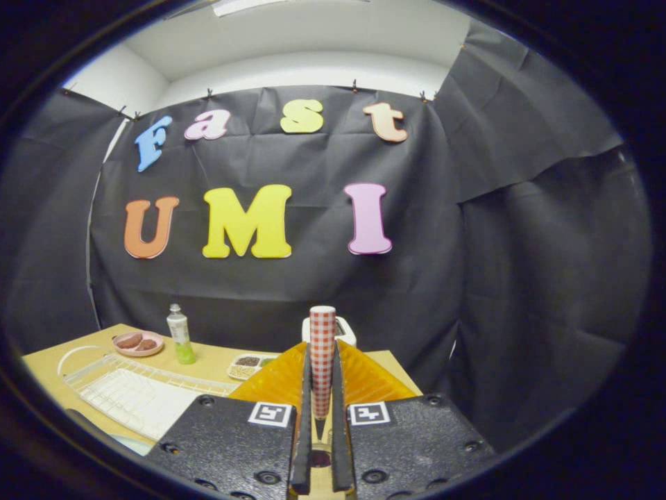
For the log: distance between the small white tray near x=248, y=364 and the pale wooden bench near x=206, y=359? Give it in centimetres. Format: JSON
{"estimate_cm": 16.3}

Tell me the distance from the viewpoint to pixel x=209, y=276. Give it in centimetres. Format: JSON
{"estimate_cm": 75.0}

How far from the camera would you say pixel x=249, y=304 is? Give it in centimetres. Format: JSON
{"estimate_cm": 75.6}

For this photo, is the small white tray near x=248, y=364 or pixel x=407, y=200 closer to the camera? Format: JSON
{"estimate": "small white tray near x=248, y=364"}

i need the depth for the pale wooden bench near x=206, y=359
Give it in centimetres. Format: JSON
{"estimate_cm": 55.8}

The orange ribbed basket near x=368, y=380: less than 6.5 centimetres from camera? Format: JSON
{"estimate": false}

